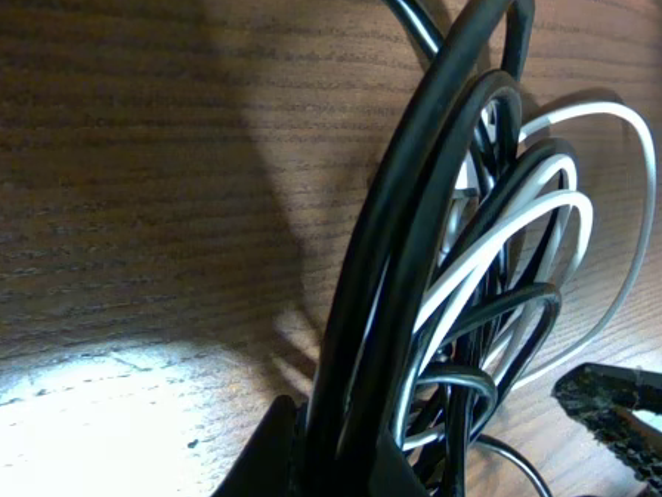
The spot at pixel column 600, row 471 appears at a camera distance of 32.7 centimeters.
The camera sees the spot at pixel column 210, row 150 at a depth of 8.2 centimeters.
In this photo, of the spot at pixel column 519, row 194 and the spot at pixel column 200, row 287, the more distant one is the spot at pixel column 519, row 194.
The range from the camera to the spot at pixel column 198, row 71 is 7.6 centimeters.
From where the picture was taken, the spot at pixel column 367, row 274 is about 7.4 centimeters away.
The distance from the camera to the spot at pixel column 452, row 147 is 7.6 centimeters.
